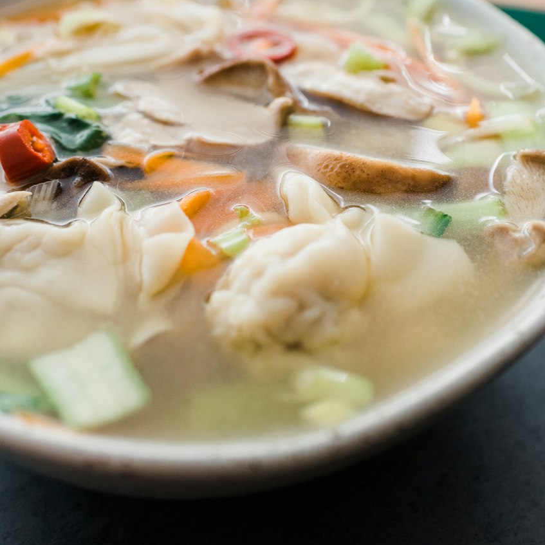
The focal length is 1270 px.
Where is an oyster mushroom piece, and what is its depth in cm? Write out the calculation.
Position in the image: (365, 171)
Edge pixels: (288, 157), (446, 183)
Size in pixels = sqrt((446 - 288)^2 + (183 - 157)^2) = 160 px
True size ≈ 4.1 cm
Depth = focal length * true size / size in pixels = 1270 * 4.1 / 160 = 32.5 cm
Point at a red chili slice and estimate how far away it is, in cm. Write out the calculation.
Position in the image: (263, 44)
Edge pixels: (228, 41), (296, 47)
Size in pixels = sqrt((296 - 228)^2 + (47 - 41)^2) = 68 px
True size ≈ 2.0 cm
Depth = focal length * true size / size in pixels = 1270 * 2.0 / 68 = 37.4 cm
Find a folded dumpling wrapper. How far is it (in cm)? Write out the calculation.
Position in the image: (336, 284)
Edge pixels: (211, 296), (471, 271)
Size in pixels = sqrt((471 - 211)^2 + (296 - 271)^2) = 261 px
True size ≈ 6.0 cm
Depth = focal length * true size / size in pixels = 1270 * 6.0 / 261 = 29.2 cm
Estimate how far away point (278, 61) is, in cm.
37.1
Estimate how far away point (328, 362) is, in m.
0.285
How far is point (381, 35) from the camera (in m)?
0.389
